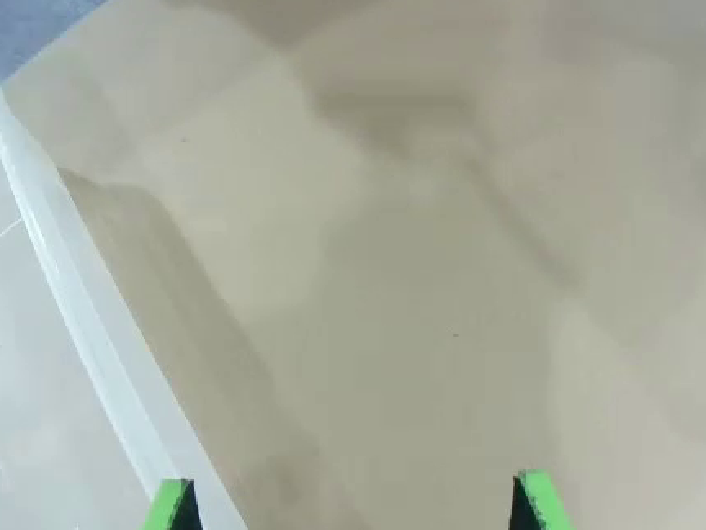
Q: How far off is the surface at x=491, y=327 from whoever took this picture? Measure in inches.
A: About 10 in from the camera.
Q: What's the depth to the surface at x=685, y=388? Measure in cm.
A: About 24 cm from the camera.
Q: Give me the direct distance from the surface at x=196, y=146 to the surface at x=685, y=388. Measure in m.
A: Close to 0.27 m.
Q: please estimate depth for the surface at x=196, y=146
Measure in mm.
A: I'd say 300 mm.
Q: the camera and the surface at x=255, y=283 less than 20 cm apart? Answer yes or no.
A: no
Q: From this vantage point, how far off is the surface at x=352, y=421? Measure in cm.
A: 26 cm or so.
